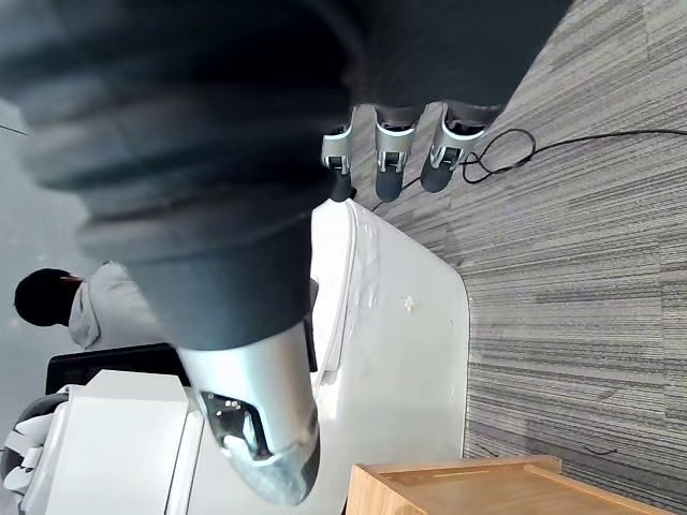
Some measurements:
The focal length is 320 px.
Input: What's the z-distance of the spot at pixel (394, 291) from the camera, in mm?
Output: Approx. 650 mm
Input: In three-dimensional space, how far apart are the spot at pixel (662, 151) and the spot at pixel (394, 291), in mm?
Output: Approx. 503 mm
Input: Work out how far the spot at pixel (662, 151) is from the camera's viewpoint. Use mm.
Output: Approx. 527 mm
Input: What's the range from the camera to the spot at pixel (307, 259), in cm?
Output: Approx. 6.5 cm
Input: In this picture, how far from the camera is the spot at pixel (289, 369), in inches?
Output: Approx. 2.5 in
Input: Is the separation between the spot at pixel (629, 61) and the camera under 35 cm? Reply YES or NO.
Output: NO
